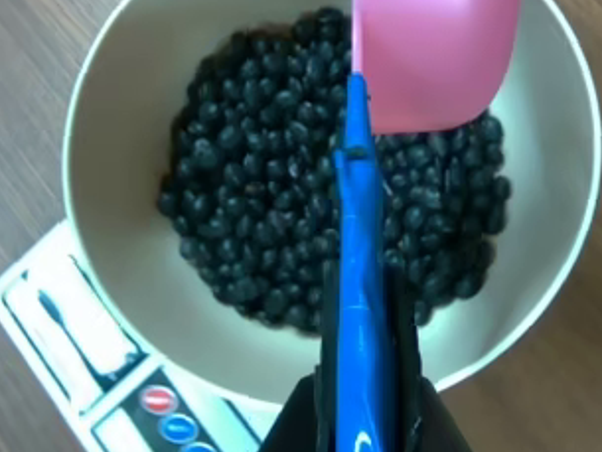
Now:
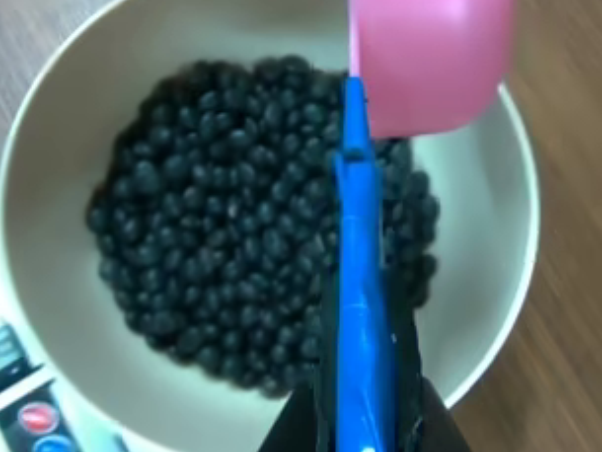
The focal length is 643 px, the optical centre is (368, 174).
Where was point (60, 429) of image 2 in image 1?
[181, 408]
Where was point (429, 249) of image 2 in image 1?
[500, 171]
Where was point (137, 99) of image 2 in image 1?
[183, 83]
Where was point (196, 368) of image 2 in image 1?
[288, 328]
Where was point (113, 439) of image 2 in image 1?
[225, 404]
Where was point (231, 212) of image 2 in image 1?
[293, 172]
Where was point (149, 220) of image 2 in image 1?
[215, 194]
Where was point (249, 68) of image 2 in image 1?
[284, 29]
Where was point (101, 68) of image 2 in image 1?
[138, 56]
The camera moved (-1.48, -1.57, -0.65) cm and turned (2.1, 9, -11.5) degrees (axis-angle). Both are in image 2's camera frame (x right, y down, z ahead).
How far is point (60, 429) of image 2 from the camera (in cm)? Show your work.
Match in image 1: (181, 408)
Lens distortion: small
With the camera's turn undone = (181, 408) rotated by (-2.1, -9, 11.5) degrees = (12, 396)
Shift in x = 12 − 60 = -48 px
Pixels from centre = 12 − 368 = -356 px
Depth = (focal length × move right − pixels from centre × move ahead) ÷ shift = (643 × (-1.48) − (-356) × (-0.65)) ÷ (-48) = (-951.64 − 231.4) ÷ (-48) = -1183.04 ÷ (-48) = 24.6 cm
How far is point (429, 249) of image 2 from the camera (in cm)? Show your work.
Match in image 1: (500, 171)
Lens distortion: small
With the camera's turn undone = (500, 171) rotated by (-2.1, -9, 11.5) degrees = (394, 210)
Shift in y = 210 − 249 = -39 px
Pixels from centre = 210 − 174 = 36 px
Depth = (focal length × move down − pixels from centre × move ahead) ÷ shift = (643 × (-1.57) − 36 × (-0.65)) ÷ (-39) = (-1009.51 − (-23.4)) ÷ (-39) = -986.11 ÷ (-39) = 25.3 cm
